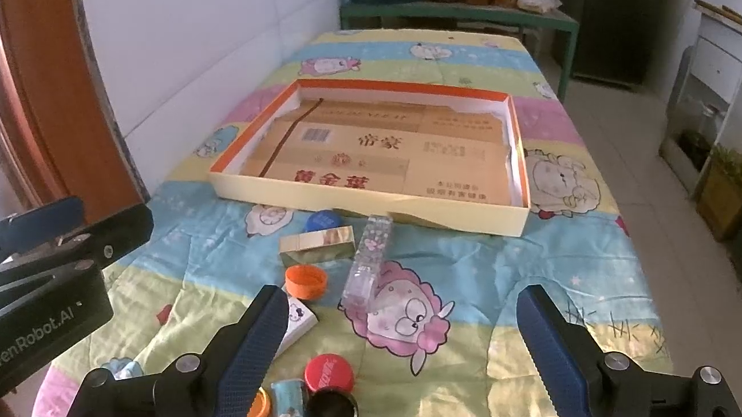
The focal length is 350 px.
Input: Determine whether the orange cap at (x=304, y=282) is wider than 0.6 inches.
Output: Yes.
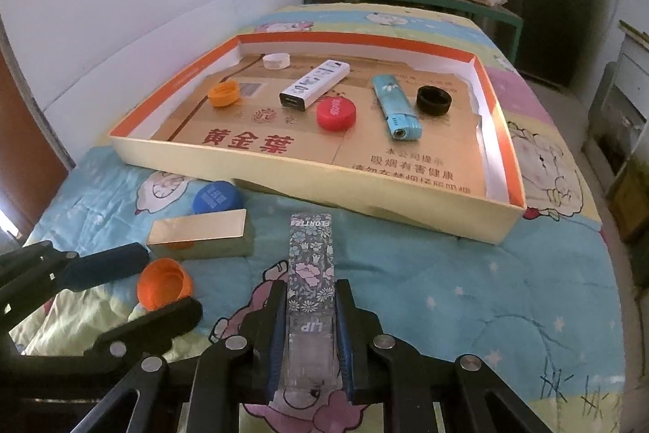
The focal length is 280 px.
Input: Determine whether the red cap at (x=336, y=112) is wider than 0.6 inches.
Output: Yes.
